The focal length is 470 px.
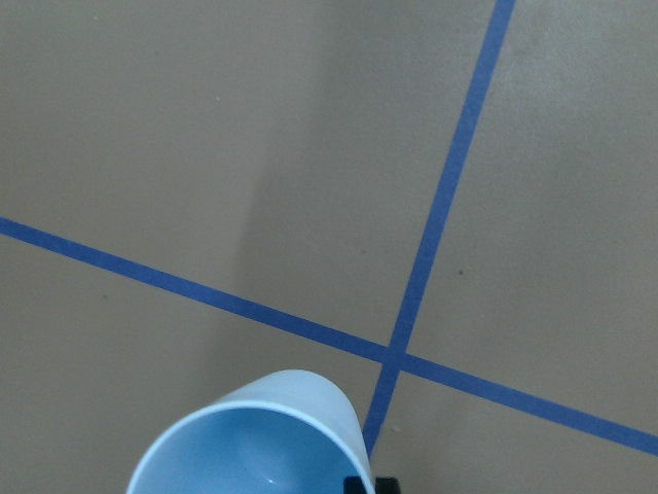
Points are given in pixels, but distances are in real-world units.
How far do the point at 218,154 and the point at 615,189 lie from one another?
0.220 m

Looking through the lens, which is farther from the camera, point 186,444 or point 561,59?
point 561,59

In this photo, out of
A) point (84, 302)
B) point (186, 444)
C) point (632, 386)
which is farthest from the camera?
point (84, 302)

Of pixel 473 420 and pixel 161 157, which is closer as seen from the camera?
pixel 473 420

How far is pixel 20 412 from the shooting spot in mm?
296

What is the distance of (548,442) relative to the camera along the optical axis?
25.5 centimetres

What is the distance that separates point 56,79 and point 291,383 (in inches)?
9.47

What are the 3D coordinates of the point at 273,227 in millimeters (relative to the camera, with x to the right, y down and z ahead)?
(-32, -10, 276)

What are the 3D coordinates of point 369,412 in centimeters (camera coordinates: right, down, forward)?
(2.3, 9.4, 26.8)

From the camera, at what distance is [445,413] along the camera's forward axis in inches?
10.33

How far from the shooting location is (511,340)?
0.258 metres

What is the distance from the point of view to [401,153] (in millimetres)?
266

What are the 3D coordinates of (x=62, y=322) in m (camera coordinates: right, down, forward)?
(-0.165, 0.048, 0.292)

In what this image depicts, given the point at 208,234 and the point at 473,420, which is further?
the point at 208,234

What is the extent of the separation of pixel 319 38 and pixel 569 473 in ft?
0.908

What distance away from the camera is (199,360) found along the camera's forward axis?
281 millimetres

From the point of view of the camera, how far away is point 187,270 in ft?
0.926

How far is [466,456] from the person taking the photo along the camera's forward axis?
26.1 centimetres

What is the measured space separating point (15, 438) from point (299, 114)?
0.267 metres

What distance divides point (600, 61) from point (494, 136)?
0.221 feet

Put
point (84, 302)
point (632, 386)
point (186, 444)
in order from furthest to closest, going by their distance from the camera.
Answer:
point (84, 302), point (632, 386), point (186, 444)

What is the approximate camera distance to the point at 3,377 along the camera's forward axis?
0.297m

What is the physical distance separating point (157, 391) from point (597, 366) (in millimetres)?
249
